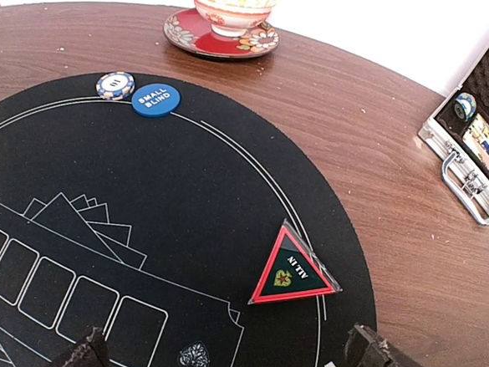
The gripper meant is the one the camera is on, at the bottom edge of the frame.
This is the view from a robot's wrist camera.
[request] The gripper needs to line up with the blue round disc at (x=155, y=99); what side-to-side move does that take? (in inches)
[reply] left by 2.8
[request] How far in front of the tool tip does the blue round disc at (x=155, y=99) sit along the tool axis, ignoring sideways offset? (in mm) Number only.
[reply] 219
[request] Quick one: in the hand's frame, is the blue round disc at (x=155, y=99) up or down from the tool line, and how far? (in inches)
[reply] up by 2.8
